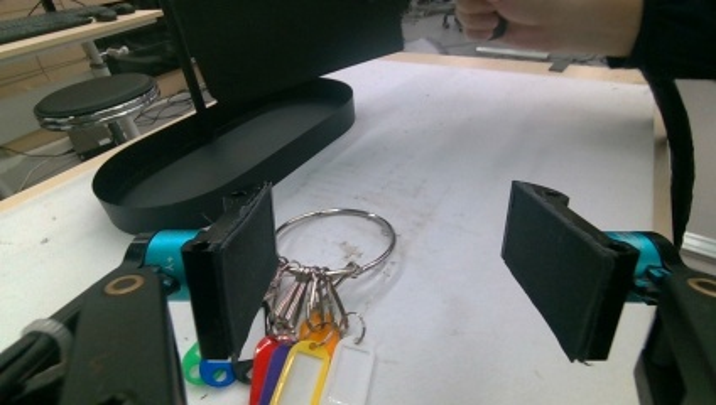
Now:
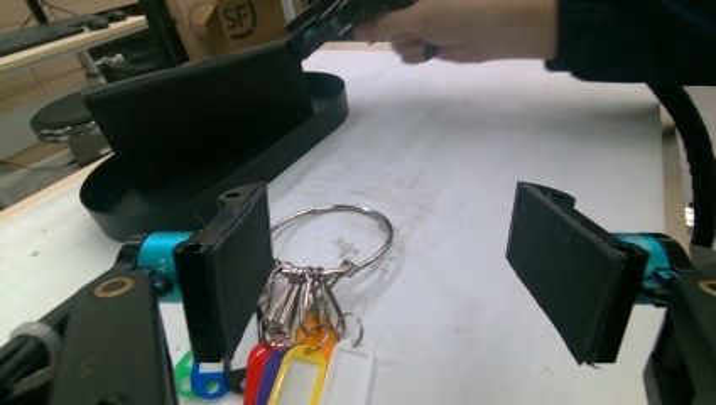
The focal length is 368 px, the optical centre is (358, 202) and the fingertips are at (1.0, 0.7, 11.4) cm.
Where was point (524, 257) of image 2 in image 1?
[518, 255]
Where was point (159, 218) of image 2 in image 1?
[168, 213]
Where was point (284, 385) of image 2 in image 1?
[289, 377]
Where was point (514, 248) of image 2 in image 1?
[508, 247]
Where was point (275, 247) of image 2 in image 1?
[281, 247]
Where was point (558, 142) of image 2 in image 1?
[557, 153]
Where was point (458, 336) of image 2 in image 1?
[455, 339]
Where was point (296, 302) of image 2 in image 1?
[302, 300]
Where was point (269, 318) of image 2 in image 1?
[276, 313]
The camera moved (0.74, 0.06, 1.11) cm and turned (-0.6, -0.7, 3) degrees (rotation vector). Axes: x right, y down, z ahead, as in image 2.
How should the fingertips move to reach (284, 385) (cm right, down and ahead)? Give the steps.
Same point in image 1: (289, 377)
Lens distortion: small
With the camera's turn undone = (289, 377) rotated by (0.6, 0.7, -3) degrees = (303, 375)
Parallax in x = 303 − 284 = 19 px
Pixels from centre = 303 − 358 = -55 px
Depth = (focal length × move right − pixels from centre × move ahead) / parallax = (368 × 0.74 − (-55) × 1.11) / 19 = (272.32 − (-61.05)) / 19 = 333.37 / 19 = 17.5 cm
Right of the camera = (x − centre x) × depth / focal length = (284 − 358) × 17.5 / 368 = -3.5 cm
Down from the camera = (y − centre y) × depth / focal length = (385 − 202) × 17.5 / 368 = 8.7 cm
Offset = (right, down, depth) − fingertips = (-3.5, 8.7, 17.5) − (1.0, 0.7, 11.4) = (-4.5, 8.0, 6.1) cm
Between the fingers? no
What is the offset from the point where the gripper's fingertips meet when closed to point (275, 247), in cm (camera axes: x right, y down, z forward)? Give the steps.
Same point in image 1: (281, 247)
Lens distortion: small
With the camera's turn undone = (281, 247) rotated by (0.6, 0.7, -3) degrees = (288, 247)
Parallax in x = 288 − 275 = 13 px
Pixels from centre = 288 − 358 = -70 px
Depth = (focal length × move right − pixels from centre × move ahead) / parallax = (368 × 0.74 − (-70) × 1.11) / 13 = (272.32 − (-77.7)) / 13 = 350.02 / 13 = 26.9 cm
Right of the camera = (x − centre x) × depth / focal length = (275 − 358) × 26.9 / 368 = -6.1 cm
Down from the camera = (y − centre y) × depth / focal length = (247 − 202) × 26.9 / 368 = 3.3 cm
Offset = (right, down, depth) − fingertips = (-6.1, 3.3, 26.9) − (1.0, 0.7, 11.4) = (-7.1, 2.6, 15.5) cm
Between the fingers? no
